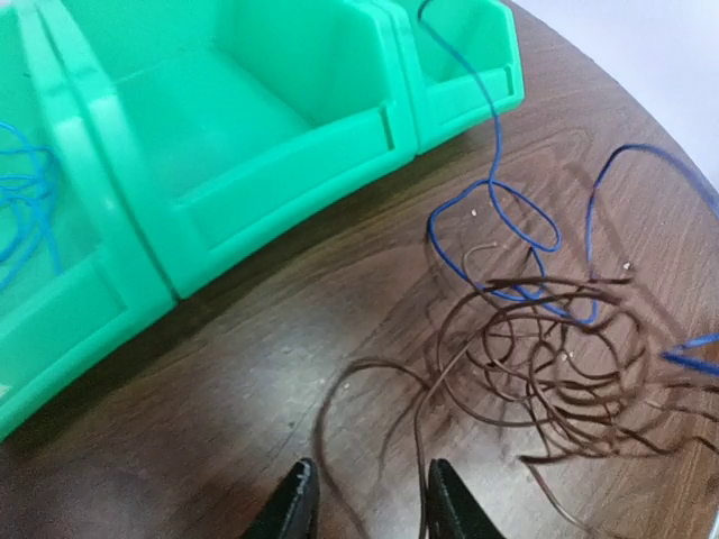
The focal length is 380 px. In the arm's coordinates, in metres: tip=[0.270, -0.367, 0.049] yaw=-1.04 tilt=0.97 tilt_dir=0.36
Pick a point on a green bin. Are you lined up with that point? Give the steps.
Green bin: at (240, 115)
Going straight down, the gripper lands at: (347, 477)
Offset right in the picture ≈ -0.068 m
Offset up in the picture ≈ 0.170 m
Picture right, in the arm's axes = (cos(yaw), sin(yaw)) = (cos(-1.04), sin(-1.04)) = (0.506, -0.862)
Picture up, in the arm's axes = (-sin(yaw), cos(yaw)) = (0.862, 0.506)
Move = offset right × picture right + offset up × picture up = -0.068 × (0.506, -0.862) + 0.170 × (0.862, 0.506) = (0.112, 0.145) m
New position = tip + move = (0.270, -0.367) + (0.112, 0.145) = (0.382, -0.222) m
Length of the move = √(0.112² + 0.145²) = 0.183 m
Lined up (within 0.02 m)? 0.183 ≥ 0.02, so no
